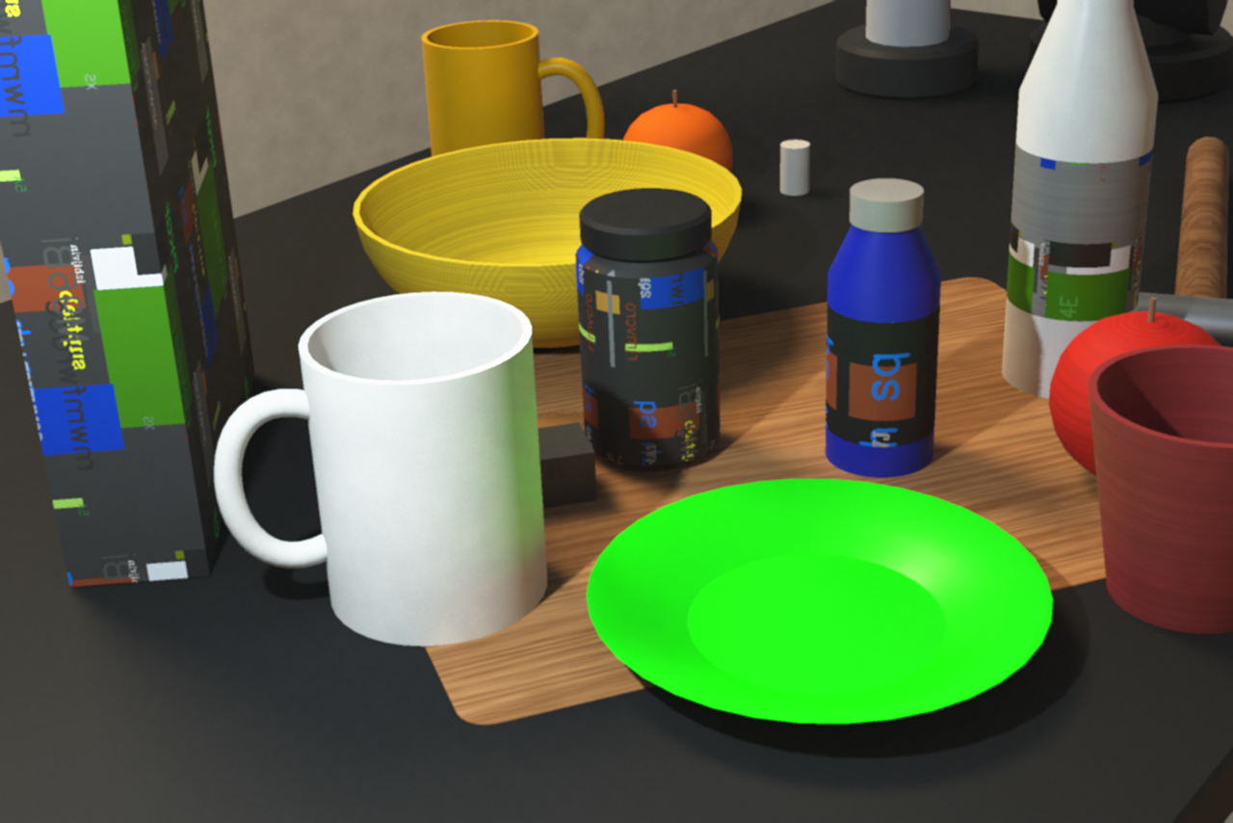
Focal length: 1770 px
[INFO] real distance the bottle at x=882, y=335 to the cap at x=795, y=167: 14.9 inches
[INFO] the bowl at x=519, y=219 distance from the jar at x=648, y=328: 11.0 inches
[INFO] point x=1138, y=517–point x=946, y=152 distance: 22.6 inches
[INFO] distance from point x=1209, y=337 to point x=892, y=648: 8.0 inches
